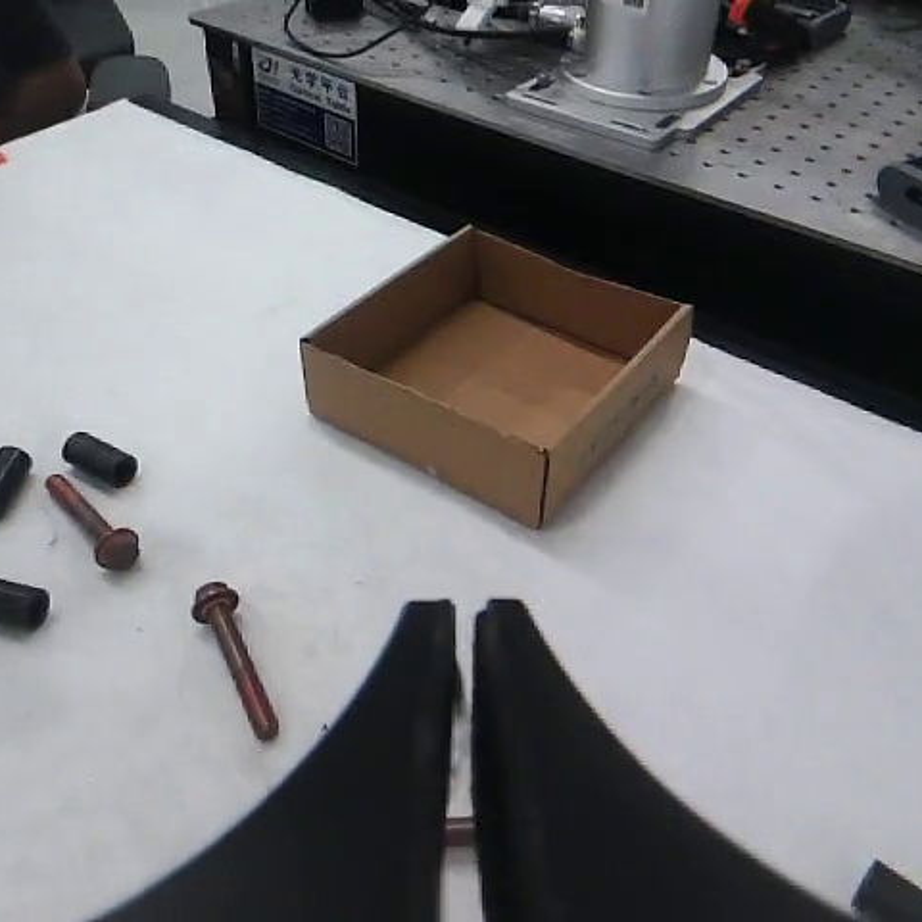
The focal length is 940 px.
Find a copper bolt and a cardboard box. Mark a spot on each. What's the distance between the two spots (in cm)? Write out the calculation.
Copper bolt: at (214, 606), depth ≈ 40.0 cm
Cardboard box: at (496, 365), depth ≈ 54.5 cm
Difference in the image plane ≈ 16.7 cm
Depth difference = 54.5 - 40.0 = 14.5 cm
Total distance = √(difference in the image plane² + depth difference²) = √(16.7² + 14.5²) = 22.1 cm
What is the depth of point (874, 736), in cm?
37.8
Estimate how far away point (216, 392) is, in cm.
52.3
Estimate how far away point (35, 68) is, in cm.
92.2
